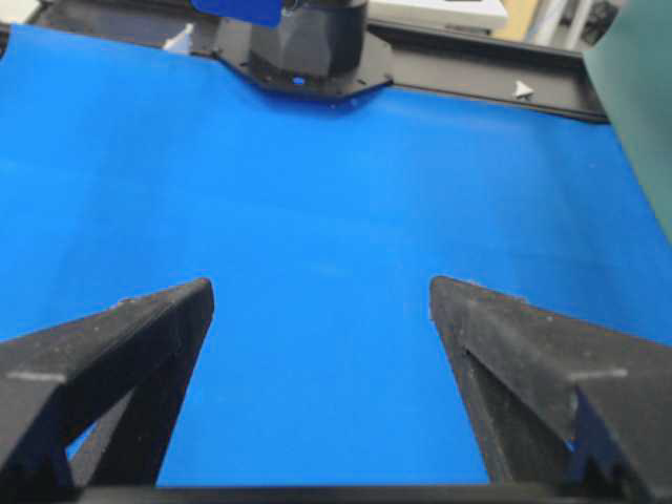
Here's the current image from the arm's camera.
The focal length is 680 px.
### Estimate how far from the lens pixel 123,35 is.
Maybe 743 mm.

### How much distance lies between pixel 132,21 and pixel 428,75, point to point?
About 339 mm.

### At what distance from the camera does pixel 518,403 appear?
124 mm from the camera.

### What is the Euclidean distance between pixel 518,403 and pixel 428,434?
Around 328 mm, point to point.

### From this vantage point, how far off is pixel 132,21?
It's about 769 mm away.

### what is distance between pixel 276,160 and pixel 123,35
About 264 mm apart.

